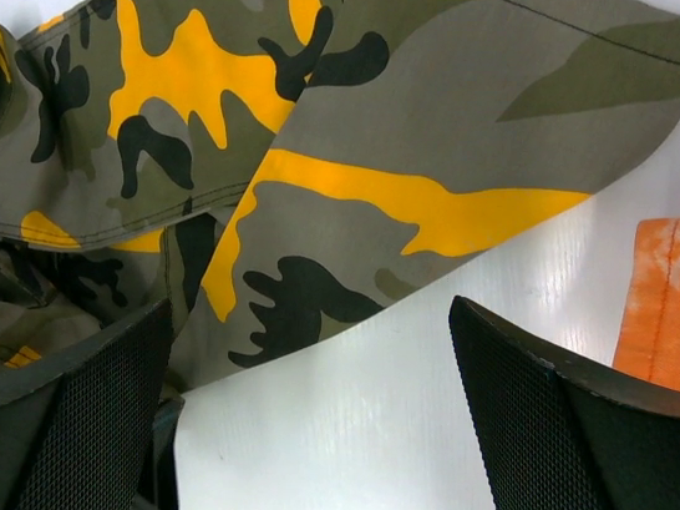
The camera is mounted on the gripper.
Question: distance camera the spot at pixel (648, 417)
Reply in plain English.
Answer: That's 65 millimetres.

Question: If you stretched a string from the spot at pixel (496, 389) straight to the spot at pixel (599, 156), how long would it be? Reply in plain English.
Answer: Around 193 millimetres.

Question: hey which is further back, the spot at pixel (496, 389) or the spot at pixel (377, 24)
Reply in plain English.
Answer: The spot at pixel (377, 24) is farther.

Question: Find the distance between the spot at pixel (435, 200) and the camera. Reply in plain English.
Answer: It's 289 millimetres away.

